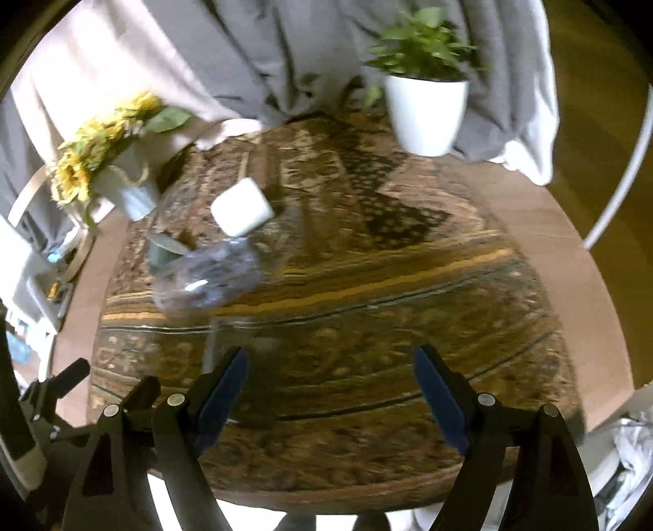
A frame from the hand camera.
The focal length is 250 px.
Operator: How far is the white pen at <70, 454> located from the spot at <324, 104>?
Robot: I can't see the white pen here.
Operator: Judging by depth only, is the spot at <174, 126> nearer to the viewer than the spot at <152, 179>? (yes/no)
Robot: yes
